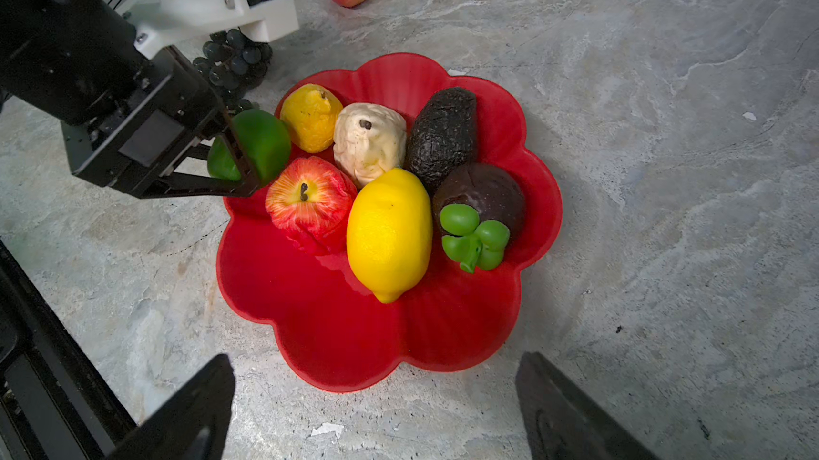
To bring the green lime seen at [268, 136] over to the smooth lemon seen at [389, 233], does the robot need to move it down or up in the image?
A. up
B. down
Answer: B. down
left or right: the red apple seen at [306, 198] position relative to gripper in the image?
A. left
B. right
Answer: A. left
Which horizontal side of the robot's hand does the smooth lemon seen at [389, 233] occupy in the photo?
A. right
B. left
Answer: A. right
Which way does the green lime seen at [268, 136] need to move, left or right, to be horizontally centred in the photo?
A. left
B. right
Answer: B. right
